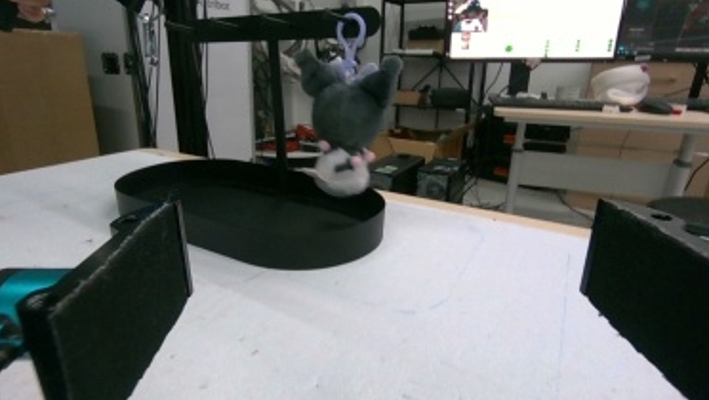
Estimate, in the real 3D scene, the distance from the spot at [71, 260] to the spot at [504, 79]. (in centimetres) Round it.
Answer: 301 cm
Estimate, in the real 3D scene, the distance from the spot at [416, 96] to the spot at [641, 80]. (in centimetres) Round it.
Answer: 167 cm
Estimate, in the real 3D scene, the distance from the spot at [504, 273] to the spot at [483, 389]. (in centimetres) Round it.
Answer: 13 cm
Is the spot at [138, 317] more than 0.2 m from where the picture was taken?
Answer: No
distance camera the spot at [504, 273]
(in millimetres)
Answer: 320 mm
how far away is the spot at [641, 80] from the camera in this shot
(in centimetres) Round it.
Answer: 148 cm
